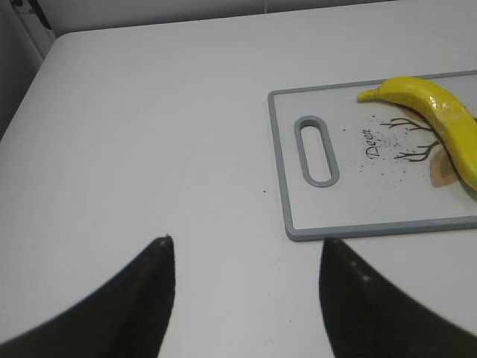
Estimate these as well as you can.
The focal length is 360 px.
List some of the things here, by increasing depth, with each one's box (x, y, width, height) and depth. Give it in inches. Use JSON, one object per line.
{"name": "white cutting board", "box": [268, 72, 209, 169], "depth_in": 15.4}
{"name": "yellow banana", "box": [358, 77, 119, 113], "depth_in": 15.9}

